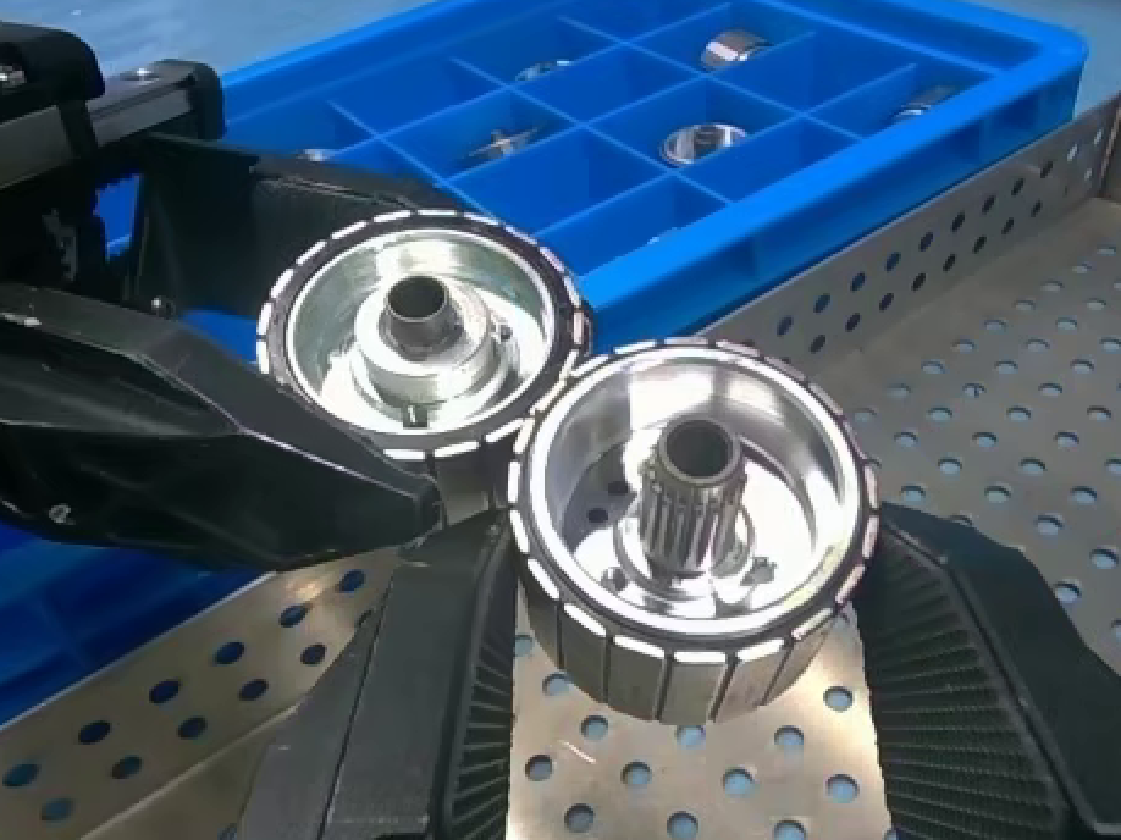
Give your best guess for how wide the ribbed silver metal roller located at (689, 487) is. about 0.035 meters
